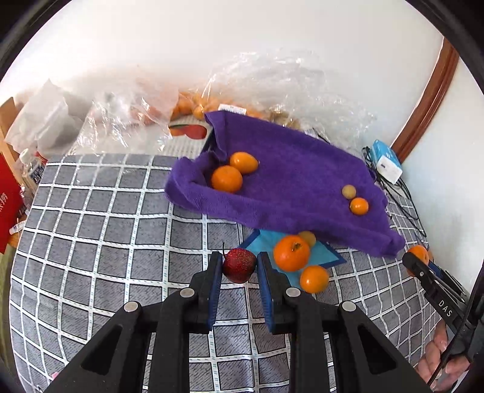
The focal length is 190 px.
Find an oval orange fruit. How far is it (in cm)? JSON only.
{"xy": [291, 253], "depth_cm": 18.5}
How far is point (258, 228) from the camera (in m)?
0.23
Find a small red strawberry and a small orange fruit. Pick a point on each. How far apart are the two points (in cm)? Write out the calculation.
Small red strawberry: pixel (239, 264), depth ≈ 10.9 cm
Small orange fruit: pixel (226, 178), depth ≈ 22.4 cm
Gap in the image plane ≈ 7.3 cm
Depth gap = 22.4 - 10.9 = 11.5 cm
Straight-line distance = √(gap in the image plane² + depth gap²) = √(7.3² + 11.5²) = 13.6 cm
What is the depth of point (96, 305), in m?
0.13
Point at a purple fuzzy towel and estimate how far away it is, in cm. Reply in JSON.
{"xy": [293, 194], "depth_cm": 27.1}
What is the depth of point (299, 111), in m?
0.36
